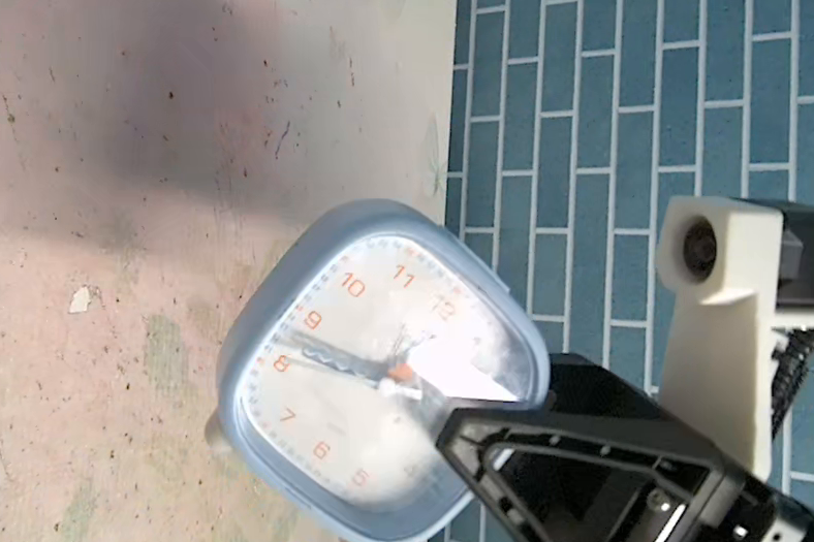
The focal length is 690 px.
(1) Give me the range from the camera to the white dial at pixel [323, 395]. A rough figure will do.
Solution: 22 centimeters
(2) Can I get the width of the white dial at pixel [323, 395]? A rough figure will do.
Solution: 8 centimeters
